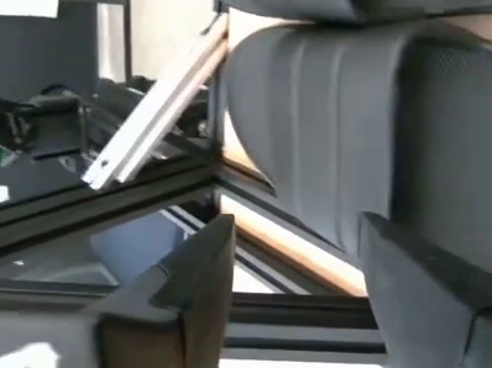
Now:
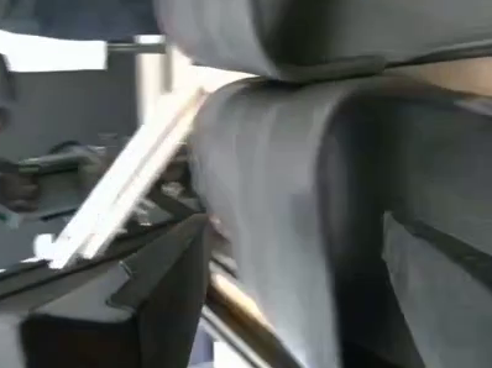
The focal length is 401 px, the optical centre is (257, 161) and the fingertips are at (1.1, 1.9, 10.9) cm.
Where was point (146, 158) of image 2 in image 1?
[174, 95]
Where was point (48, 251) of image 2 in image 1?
[86, 175]
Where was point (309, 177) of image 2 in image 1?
[387, 104]
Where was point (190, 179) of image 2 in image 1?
[202, 121]
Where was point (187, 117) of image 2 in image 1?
[210, 61]
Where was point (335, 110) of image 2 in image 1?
[405, 46]
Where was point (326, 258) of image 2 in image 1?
[392, 179]
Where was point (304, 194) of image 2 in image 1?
[381, 120]
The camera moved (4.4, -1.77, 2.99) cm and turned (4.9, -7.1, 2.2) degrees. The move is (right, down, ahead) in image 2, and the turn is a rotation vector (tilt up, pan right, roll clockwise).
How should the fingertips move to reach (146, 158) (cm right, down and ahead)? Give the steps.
Same point in image 1: (174, 95)
Lens distortion: small
With the camera's turn undone = (174, 95) rotated by (-4.9, 7.1, -2.2) degrees = (224, 133)
Disparity in x = 224 - 146 = 78 px
Pixels from centre = 224 - 257 = -33 px
Depth = (focal length × move right - pixels from centre × move ahead) / disparity = (401 × 4.4 - (-33) × 2.99) / 78 = (1764.4 - (-98.67)) / 78 = 1863.07 / 78 = 23.9 cm
Right of the camera = (x - centre x) × depth / focal length = (146 - 257) × 23.9 / 401 = -6.6 cm
Down from the camera = (y - centre y) × depth / focal length = (158 - 161) × 23.9 / 401 = -0.2 cm
From the fingertips = (right, down, depth) - fingertips = (-6.6, -0.2, 23.9) - (1.1, 1.9, 10.9) = (-7.7, -2.1, 13.0) cm
Is that point where the fingertips would close? no
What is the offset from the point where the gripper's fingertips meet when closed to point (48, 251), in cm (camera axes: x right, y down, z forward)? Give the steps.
Same point in image 1: (86, 175)
Lens distortion: small
With the camera's turn undone = (86, 175) rotated by (-4.9, 7.1, -2.2) degrees = (142, 214)
Disparity in x = 142 - 48 = 94 px
Pixels from centre = 142 - 257 = -115 px
Depth = (focal length × move right - pixels from centre × move ahead) / disparity = (401 × 4.4 - (-115) × 2.99) / 94 = (1764.4 - (-343.85)) / 94 = 2108.25 / 94 = 22.4 cm
Right of the camera = (x - centre x) × depth / focal length = (48 - 257) × 22.4 / 401 = -11.7 cm
Down from the camera = (y - centre y) × depth / focal length = (251 - 161) × 22.4 / 401 = 5.0 cm
From the fingertips = (right, down, depth) - fingertips = (-11.7, 5.0, 22.4) - (1.1, 1.9, 10.9) = (-12.8, 3.1, 11.5) cm
Is that point where the fingertips would close? no
